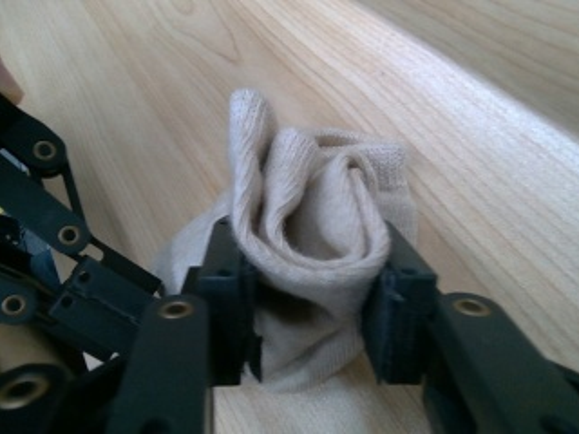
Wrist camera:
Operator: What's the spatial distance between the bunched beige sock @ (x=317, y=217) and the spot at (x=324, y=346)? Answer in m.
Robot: 0.028 m
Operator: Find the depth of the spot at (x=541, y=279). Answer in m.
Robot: 0.095 m
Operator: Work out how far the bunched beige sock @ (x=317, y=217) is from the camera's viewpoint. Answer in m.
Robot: 0.084 m
